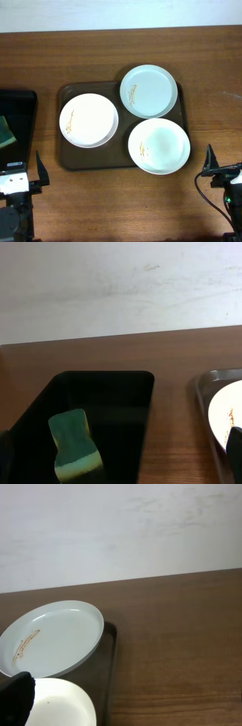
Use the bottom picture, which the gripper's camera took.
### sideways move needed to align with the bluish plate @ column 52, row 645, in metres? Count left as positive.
0.154

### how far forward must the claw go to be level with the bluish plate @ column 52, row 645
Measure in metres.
0.251

